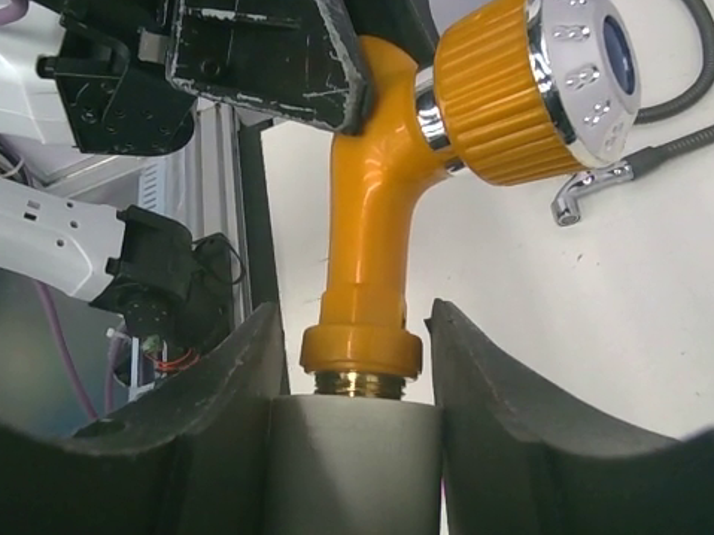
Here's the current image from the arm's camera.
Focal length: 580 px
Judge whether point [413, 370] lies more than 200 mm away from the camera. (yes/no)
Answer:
No.
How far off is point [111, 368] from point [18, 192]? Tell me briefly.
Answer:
approx 230 mm
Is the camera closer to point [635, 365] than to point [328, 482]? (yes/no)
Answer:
No.
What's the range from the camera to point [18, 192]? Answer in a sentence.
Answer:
Point [18, 192] sits about 406 mm away.
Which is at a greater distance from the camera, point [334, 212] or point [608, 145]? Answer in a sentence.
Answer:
The farther one is point [334, 212].
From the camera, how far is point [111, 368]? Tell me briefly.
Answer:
Roughly 579 mm.
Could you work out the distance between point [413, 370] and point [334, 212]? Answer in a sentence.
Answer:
It's about 40 mm.
